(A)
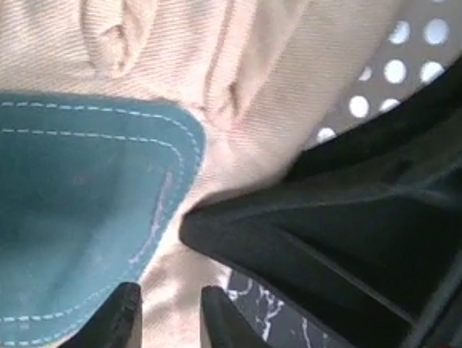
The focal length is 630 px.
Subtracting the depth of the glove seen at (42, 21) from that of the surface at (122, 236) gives 0.025 meters.
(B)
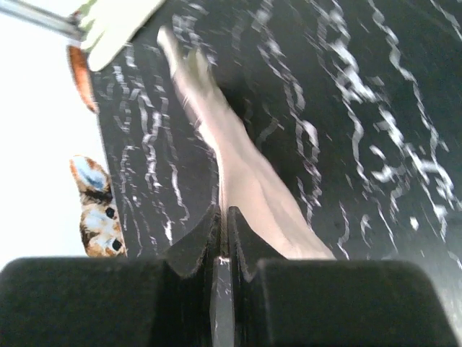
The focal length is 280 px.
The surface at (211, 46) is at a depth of 0.348 meters.
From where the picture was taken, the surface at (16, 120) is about 0.450 meters away.
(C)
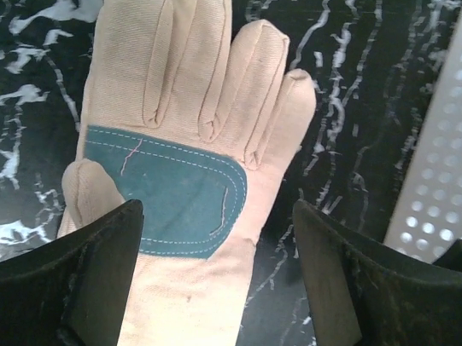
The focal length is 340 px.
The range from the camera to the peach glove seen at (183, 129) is 0.188 meters.
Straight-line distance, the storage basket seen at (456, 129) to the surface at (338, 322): 0.258 meters.
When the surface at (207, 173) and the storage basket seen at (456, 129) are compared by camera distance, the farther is the storage basket seen at (456, 129).
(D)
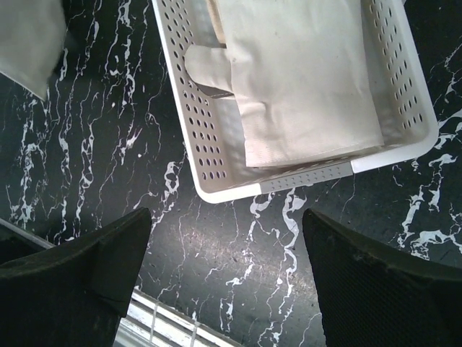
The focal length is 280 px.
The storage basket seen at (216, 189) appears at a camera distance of 0.297 meters.
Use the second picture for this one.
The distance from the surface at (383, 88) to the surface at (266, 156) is 0.129 meters.
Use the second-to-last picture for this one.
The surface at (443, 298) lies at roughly 0.050 meters from the camera.
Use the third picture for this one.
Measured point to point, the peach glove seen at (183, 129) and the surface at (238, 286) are 0.113 meters apart.
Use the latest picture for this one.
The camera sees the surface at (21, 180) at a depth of 0.512 meters.
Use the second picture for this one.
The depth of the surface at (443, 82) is 0.223 meters.
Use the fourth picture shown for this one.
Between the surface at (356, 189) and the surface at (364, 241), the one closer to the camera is the surface at (364, 241).
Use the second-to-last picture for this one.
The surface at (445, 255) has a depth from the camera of 0.223 meters.
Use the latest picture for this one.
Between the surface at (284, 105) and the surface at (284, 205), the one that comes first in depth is the surface at (284, 105).
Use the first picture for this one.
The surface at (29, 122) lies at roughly 0.152 meters from the camera.
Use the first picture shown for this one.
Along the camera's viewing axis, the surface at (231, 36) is 0.161 meters out.
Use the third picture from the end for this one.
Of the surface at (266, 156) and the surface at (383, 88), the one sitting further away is the surface at (266, 156).
